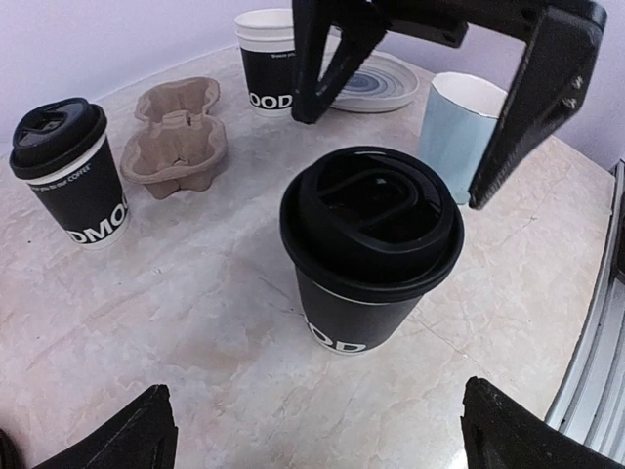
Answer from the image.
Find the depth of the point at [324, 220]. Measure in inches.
5.4 in
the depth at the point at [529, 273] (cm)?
27.2 cm
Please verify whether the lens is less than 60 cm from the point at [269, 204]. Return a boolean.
true
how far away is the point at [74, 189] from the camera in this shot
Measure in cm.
21.6 cm
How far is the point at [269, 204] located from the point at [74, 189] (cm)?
17.1 cm
